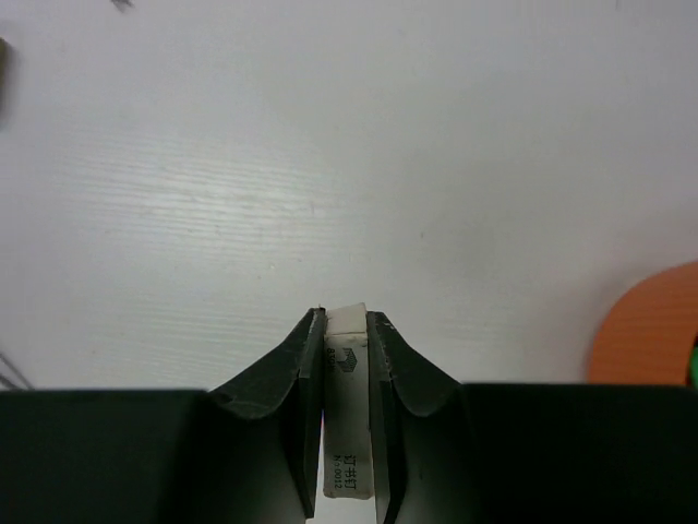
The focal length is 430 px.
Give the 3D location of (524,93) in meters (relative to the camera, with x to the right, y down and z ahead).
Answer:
(0.119, -0.111, 0.283)

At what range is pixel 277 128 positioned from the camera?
0.282 meters

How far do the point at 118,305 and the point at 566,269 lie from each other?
0.279 meters

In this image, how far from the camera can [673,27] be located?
28.9cm

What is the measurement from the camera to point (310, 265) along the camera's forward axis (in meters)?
0.267

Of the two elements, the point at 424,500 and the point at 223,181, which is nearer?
the point at 424,500

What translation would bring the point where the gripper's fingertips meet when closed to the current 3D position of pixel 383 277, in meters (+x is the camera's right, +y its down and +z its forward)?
(0.023, -0.010, 0.116)

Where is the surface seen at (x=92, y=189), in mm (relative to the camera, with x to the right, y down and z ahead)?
(-165, -46, 278)

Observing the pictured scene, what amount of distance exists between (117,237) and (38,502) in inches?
10.84

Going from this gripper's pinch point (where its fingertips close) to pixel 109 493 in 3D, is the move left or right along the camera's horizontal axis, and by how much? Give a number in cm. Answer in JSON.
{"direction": "left", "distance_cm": 1.6}

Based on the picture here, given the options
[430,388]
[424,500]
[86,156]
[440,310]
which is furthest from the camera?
[86,156]

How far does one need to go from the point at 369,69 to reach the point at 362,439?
245 mm

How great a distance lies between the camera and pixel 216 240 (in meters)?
0.271

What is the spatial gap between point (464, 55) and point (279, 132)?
0.135m

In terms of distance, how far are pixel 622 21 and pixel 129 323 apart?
0.382 meters

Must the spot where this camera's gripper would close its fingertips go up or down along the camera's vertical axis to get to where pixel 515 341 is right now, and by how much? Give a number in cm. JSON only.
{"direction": "down", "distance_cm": 2.8}

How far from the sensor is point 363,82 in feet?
0.940

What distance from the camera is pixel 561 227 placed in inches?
10.56

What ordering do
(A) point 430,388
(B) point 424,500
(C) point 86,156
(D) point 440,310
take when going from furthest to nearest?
(C) point 86,156 > (D) point 440,310 > (A) point 430,388 > (B) point 424,500

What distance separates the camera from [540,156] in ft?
0.906

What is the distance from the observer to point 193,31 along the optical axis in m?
0.295

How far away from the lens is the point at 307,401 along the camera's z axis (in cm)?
8.5

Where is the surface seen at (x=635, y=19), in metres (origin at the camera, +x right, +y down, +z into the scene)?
(0.199, -0.165, 0.291)

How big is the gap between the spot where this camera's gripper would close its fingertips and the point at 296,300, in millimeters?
119

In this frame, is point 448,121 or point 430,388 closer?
point 430,388

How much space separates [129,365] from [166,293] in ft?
0.158
